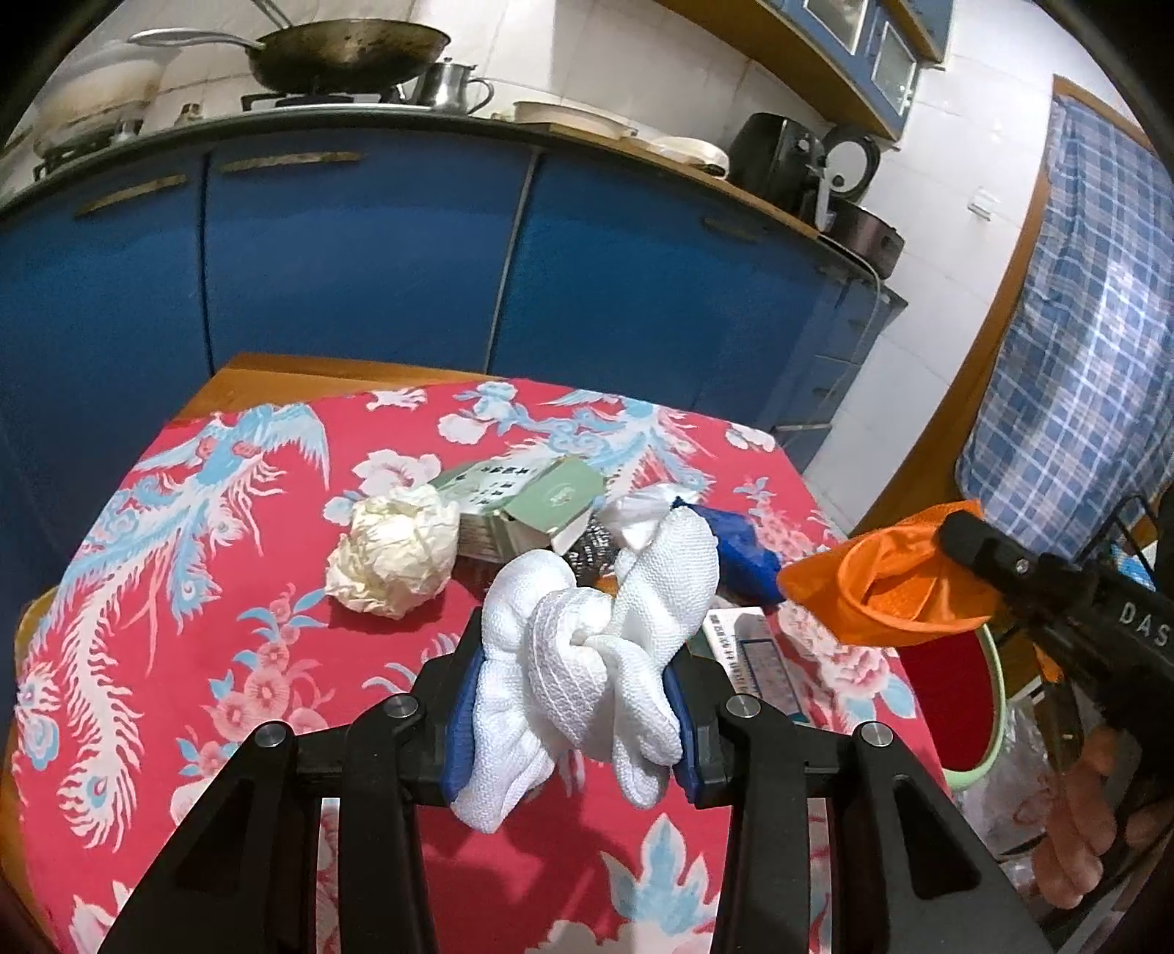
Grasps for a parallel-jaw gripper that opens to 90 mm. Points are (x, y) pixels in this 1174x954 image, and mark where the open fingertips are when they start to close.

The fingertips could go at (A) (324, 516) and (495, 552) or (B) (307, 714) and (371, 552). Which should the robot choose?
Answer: A

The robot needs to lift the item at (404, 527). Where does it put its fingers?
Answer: [[313, 552], [474, 567]]

